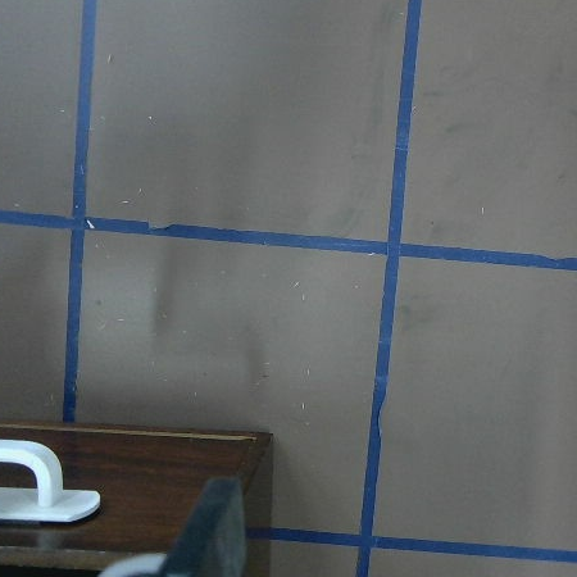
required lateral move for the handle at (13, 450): left
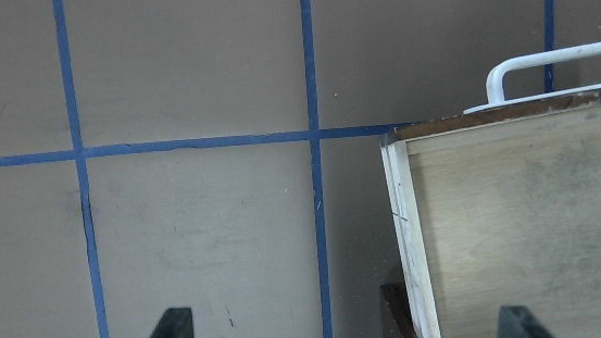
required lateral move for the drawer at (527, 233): right
